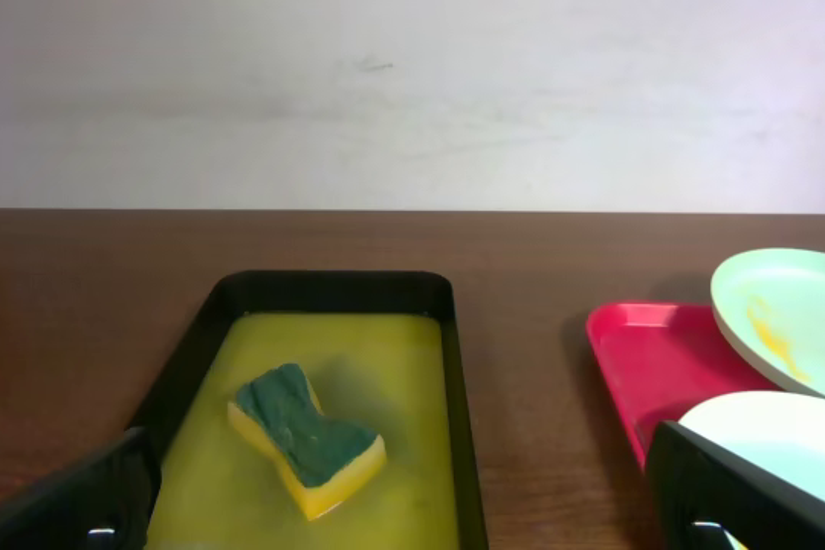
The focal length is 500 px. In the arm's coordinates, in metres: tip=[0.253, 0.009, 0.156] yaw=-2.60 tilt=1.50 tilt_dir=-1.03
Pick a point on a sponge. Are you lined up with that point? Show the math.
Sponge: at (304, 437)
Where the gripper would land if lowered straight down: below the picture
Gap right in the picture ≈ -0.054 m
Gap up in the picture ≈ 0.127 m
Picture right, in the arm's axes = (cos(yaw), sin(yaw)) = (cos(-2.60), sin(-2.60)) = (-0.857, -0.516)
Picture up, in the arm's axes = (-sin(yaw), cos(yaw)) = (0.516, -0.857)
Move = gap right × picture right + gap up × picture up = -0.054 × (-0.857, -0.516) + 0.127 × (0.516, -0.857) = (0.112, -0.081) m
Goal = tip + move = (0.253, 0.009) + (0.112, -0.081) = (0.365, -0.072) m
Length of the move = √(0.112² + (-0.081)²) = 0.138 m
Lined up (within 0.02 m)? 0.138 ≥ 0.02, so no
